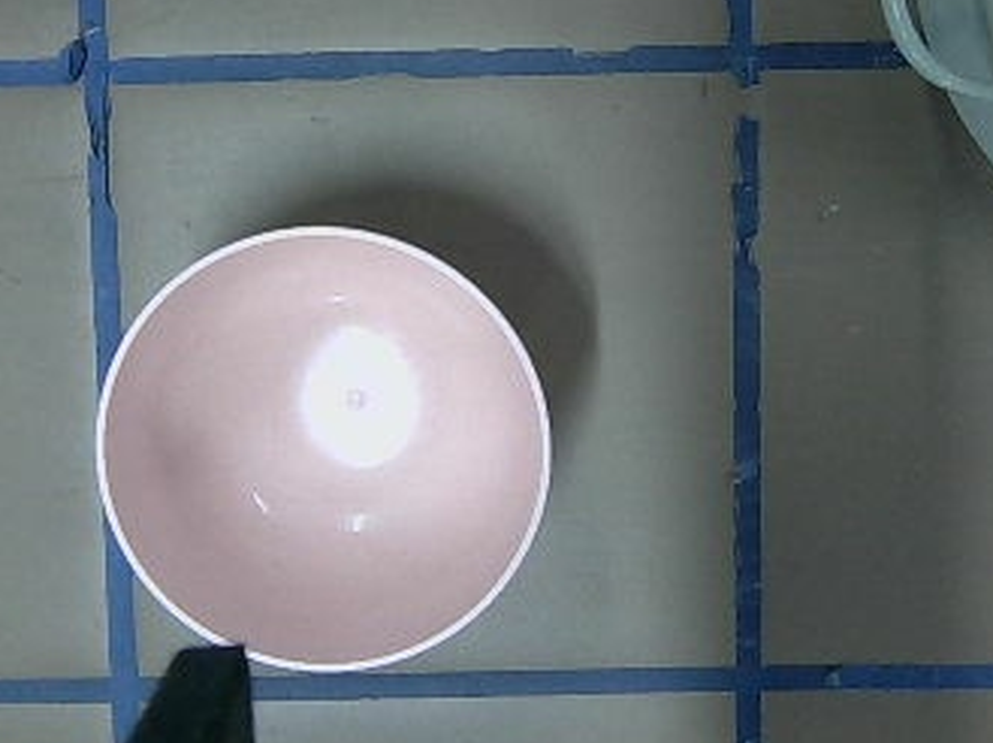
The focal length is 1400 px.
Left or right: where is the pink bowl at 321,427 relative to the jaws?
Left.
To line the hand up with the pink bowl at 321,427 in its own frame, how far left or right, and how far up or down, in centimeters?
Left: 10.5 cm, down: 7.8 cm.
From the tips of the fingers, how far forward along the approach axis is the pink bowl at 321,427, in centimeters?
About 35.5 cm.
